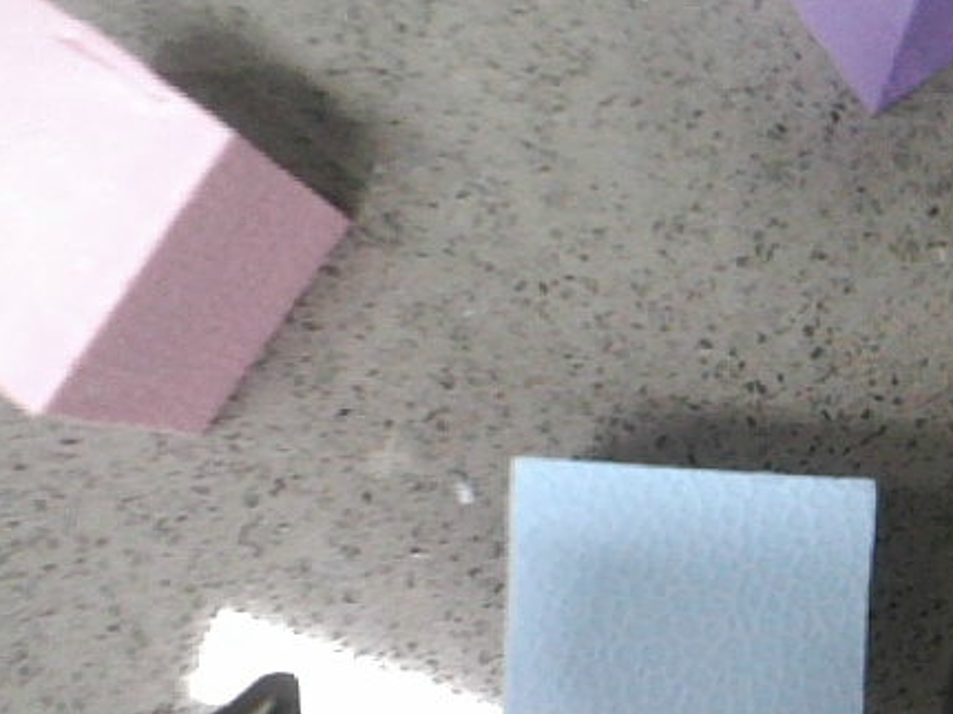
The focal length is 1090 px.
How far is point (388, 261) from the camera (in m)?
0.244
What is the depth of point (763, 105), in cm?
23.9
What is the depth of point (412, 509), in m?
0.240
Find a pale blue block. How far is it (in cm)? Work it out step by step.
Location: (686, 604)
Edges: (507, 645), (863, 666)
Apparent span = sqrt((863 - 507)^2 + (666 - 645)^2) = 357 px
Real span: about 5.5 cm
Depth = focal length * real span / apparent span = 1090 * 5.5 / 357 = 16.8 cm
